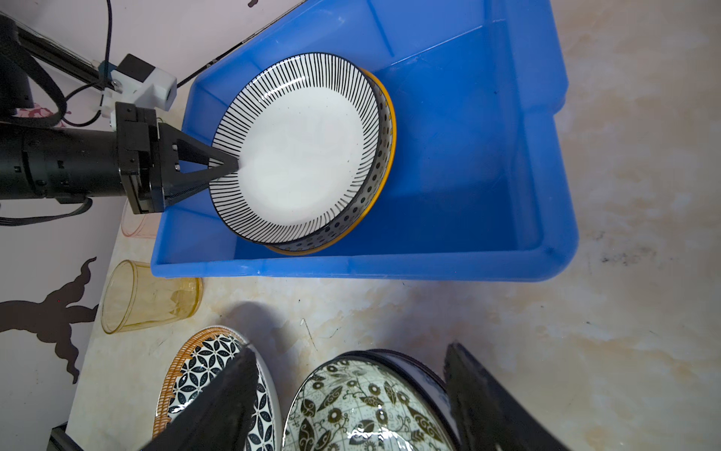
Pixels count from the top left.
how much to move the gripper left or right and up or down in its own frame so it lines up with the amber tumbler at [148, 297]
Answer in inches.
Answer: It's 9.6 inches to the left and 5.5 inches down in the gripper's frame.
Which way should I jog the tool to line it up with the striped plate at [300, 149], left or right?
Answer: The striped plate at [300, 149]? left.
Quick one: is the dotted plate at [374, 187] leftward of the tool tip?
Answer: no
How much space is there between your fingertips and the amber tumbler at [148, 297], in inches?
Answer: 13.1 inches from the fingertips.
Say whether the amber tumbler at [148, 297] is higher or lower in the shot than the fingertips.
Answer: In the shot, the amber tumbler at [148, 297] appears higher than the fingertips.
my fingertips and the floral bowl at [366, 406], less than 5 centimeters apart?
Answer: no
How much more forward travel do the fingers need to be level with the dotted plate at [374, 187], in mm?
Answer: 150 millimeters.
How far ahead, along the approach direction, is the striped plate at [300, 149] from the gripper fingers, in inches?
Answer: Looks like 9.3 inches.
